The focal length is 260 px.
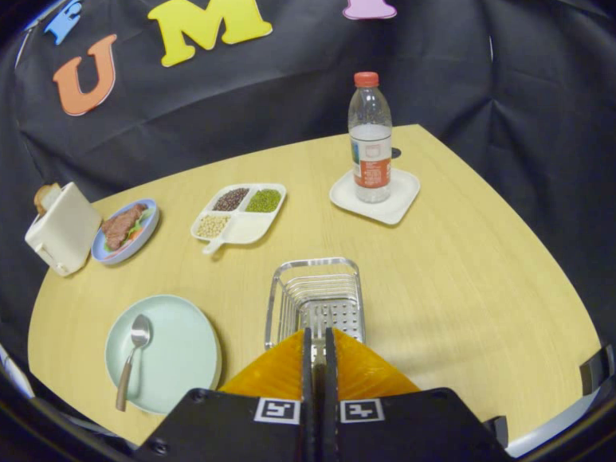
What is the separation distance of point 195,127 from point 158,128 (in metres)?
0.134

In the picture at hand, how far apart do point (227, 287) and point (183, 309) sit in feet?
0.239

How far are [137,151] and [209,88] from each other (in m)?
0.349

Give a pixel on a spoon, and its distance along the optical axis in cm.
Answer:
(141, 331), 28.1 cm

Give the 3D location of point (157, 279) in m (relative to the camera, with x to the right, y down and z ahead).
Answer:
(-0.253, 0.094, 0.368)

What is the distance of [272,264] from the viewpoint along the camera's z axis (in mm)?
354

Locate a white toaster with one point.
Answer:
(62, 228)

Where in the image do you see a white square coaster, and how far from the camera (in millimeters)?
[396, 203], 383 millimeters

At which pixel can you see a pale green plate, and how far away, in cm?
(181, 353), 25.8 cm

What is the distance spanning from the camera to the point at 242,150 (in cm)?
77.8

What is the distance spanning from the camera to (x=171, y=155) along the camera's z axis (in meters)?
0.741

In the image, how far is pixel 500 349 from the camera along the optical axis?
0.621ft

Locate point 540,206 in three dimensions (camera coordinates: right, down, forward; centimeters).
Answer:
(70.6, -7.6, 53.4)

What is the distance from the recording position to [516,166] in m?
0.585

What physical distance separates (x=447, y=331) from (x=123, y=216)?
646mm

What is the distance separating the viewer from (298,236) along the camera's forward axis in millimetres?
386

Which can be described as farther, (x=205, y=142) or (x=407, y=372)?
(x=205, y=142)

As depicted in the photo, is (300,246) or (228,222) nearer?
(300,246)

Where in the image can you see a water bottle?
(370, 138)

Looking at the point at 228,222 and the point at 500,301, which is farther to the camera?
the point at 228,222

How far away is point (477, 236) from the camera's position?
310mm

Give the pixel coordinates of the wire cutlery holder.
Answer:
(314, 295)

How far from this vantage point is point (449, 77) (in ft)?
1.861
